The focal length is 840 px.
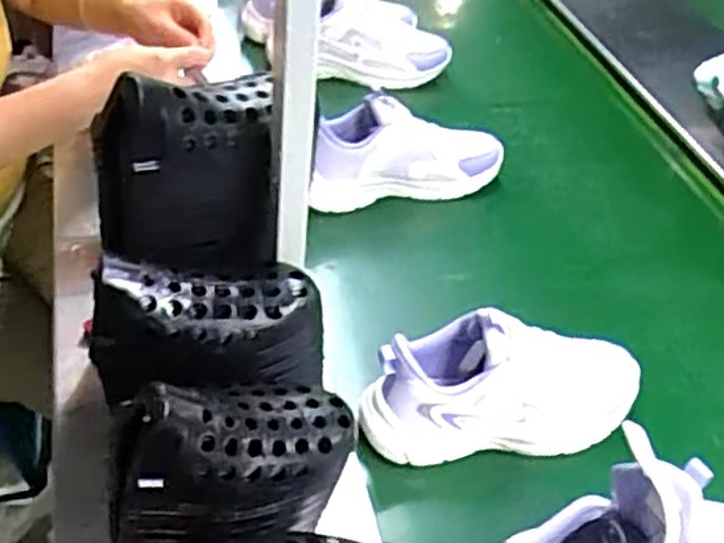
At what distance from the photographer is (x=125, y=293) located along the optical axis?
0.51 metres

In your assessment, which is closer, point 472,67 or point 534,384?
point 534,384

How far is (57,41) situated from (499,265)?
1.13m

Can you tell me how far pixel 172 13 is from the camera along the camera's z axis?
35.35 inches

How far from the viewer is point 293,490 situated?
1.606 feet

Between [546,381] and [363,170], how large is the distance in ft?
1.12

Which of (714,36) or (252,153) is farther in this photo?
(714,36)

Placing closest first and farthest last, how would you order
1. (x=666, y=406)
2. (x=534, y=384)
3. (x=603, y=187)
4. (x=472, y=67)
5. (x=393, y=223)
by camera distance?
(x=534, y=384)
(x=666, y=406)
(x=393, y=223)
(x=603, y=187)
(x=472, y=67)

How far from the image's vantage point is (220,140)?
0.56 m

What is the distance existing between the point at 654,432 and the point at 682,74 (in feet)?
2.65

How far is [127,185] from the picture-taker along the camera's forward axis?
0.58 m

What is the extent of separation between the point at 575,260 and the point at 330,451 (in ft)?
1.64

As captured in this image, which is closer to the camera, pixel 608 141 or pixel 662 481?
pixel 662 481

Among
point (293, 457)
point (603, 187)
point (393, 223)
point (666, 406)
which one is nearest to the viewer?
point (293, 457)

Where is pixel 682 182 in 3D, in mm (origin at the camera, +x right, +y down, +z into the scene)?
(411, -114, 1072)

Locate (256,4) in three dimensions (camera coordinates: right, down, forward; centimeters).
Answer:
(-15.8, -40.0, 125.4)

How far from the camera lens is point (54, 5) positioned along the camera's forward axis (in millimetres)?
1023

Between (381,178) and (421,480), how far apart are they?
0.37m

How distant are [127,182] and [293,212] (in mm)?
120

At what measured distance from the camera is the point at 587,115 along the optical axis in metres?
1.12

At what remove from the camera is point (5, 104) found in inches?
30.79

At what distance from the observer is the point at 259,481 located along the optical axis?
0.47 meters

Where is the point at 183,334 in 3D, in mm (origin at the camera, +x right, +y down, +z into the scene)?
(-111, 39, 520)
